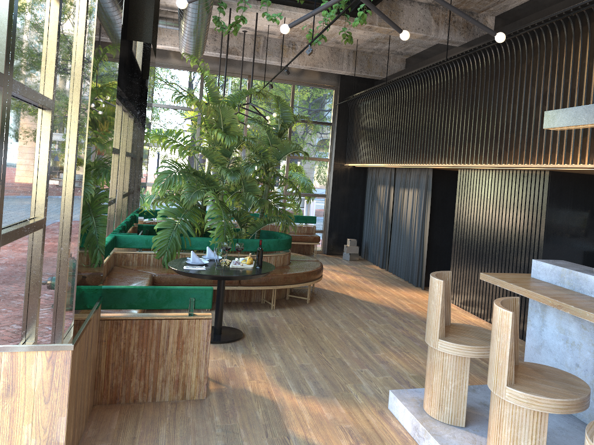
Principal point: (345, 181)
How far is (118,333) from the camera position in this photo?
373cm

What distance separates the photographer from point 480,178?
723 cm

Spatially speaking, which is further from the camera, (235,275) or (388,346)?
(388,346)

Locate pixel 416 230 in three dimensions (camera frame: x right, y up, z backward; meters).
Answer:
(1.22, -0.86, -8.91)

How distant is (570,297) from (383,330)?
2.86m

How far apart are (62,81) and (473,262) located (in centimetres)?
585

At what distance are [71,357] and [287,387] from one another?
1.96 meters

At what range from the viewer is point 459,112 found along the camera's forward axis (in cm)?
694

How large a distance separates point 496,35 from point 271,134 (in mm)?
5030

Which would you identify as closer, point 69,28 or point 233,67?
point 69,28

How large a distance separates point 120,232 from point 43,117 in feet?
13.6

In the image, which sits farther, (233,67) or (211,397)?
(233,67)

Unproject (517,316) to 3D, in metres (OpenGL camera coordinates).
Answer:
(1.06, -0.83, -3.17)

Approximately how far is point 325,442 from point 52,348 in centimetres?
180

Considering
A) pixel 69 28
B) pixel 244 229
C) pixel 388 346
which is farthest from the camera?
pixel 244 229

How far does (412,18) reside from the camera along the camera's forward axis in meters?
7.60

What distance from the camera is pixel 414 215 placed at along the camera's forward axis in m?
9.02

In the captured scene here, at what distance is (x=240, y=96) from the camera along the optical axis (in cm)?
806

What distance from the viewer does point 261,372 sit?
4539 mm

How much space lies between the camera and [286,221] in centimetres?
739

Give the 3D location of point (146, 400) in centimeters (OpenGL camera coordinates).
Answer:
(-147, -162, -381)

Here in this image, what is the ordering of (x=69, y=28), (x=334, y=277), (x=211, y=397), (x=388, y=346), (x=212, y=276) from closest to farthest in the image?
(x=69, y=28) < (x=211, y=397) < (x=212, y=276) < (x=388, y=346) < (x=334, y=277)

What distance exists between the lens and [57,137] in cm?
268
